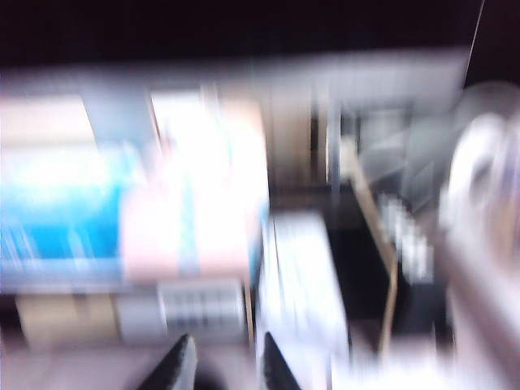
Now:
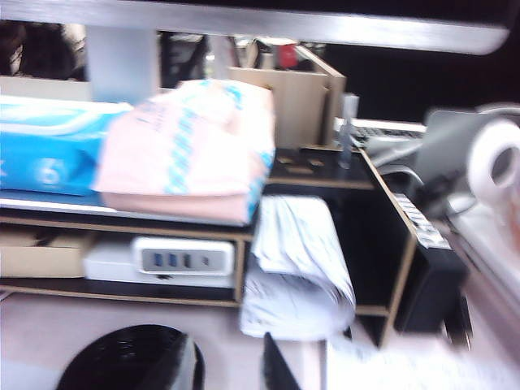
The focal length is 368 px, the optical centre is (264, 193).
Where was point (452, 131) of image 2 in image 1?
[437, 143]
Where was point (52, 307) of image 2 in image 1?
[94, 351]
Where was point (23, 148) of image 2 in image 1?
[55, 235]
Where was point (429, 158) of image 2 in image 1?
[417, 169]
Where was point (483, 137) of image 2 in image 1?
[461, 159]
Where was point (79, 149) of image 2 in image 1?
[102, 230]
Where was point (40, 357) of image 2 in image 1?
out of view
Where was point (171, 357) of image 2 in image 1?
on the gripper
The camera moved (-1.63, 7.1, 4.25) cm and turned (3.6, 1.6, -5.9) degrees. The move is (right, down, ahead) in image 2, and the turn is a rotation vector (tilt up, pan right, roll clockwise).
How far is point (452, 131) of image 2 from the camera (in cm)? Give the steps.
Match in image 1: (437, 143)
Lens distortion: small
With the camera's turn undone = (437, 143) rotated by (-3.6, -1.6, 5.9) degrees = (427, 184)
Shift in y = 184 - 131 = 53 px
Pixels from centre = 184 - 193 = -9 px
Depth = (focal length * move down - pixels from centre * move ahead) / shift = (368 * 7.1 - (-9) * 4.25) / 53 = (2612.8 - (-38.25)) / 53 = 2651.05 / 53 = 50.0 cm
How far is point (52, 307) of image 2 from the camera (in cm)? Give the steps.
Match in image 1: (94, 351)
Lens distortion: small
With the camera's turn undone = (94, 351) rotated by (-3.6, -1.6, 5.9) degrees = (59, 362)
Shift in y = 362 - 307 = 55 px
Pixels from centre = 362 - 193 = 169 px
Depth = (focal length * move down - pixels from centre * move ahead) / shift = (368 * 7.1 - 169 * 4.25) / 55 = (2612.8 - 718.25) / 55 = 1894.55 / 55 = 34.4 cm
